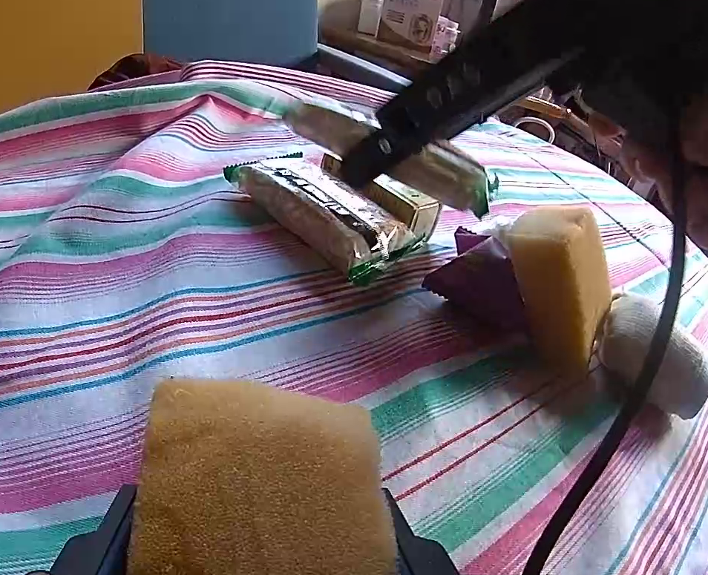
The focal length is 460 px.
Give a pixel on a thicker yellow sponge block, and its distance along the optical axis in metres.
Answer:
(561, 288), 0.184 metres

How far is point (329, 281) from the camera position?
20.7 centimetres

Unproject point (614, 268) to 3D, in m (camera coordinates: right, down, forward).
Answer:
(0.222, -0.026, 0.342)

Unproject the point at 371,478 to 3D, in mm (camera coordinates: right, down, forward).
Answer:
(5, 38, 87)

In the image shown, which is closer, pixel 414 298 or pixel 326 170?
pixel 414 298

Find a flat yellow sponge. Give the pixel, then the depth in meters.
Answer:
[257, 525], 0.075 meters

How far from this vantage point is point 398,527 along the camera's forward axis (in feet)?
0.29

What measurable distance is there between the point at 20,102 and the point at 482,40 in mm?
809

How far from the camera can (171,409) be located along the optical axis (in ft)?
0.29

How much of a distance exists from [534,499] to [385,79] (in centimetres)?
76.2

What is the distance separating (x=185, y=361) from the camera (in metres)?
0.15

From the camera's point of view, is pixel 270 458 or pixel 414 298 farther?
pixel 414 298

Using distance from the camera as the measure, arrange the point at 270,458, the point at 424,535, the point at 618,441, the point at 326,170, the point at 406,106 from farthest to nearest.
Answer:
the point at 326,170 > the point at 618,441 > the point at 406,106 > the point at 424,535 > the point at 270,458

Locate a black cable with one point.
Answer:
(623, 420)

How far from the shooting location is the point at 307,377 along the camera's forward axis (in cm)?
15.8

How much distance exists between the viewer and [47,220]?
0.18 metres

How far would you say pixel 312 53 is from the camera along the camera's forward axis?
2.892 ft

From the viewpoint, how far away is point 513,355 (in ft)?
0.66

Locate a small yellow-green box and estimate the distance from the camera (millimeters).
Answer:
(406, 206), 235 millimeters

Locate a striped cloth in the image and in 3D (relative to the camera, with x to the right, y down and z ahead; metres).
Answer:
(87, 317), at (-0.098, 0.009, 0.148)

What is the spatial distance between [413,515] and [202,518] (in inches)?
2.90

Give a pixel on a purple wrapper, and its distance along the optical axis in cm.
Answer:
(473,288), 20.7 cm

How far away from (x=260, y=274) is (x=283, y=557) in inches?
5.51
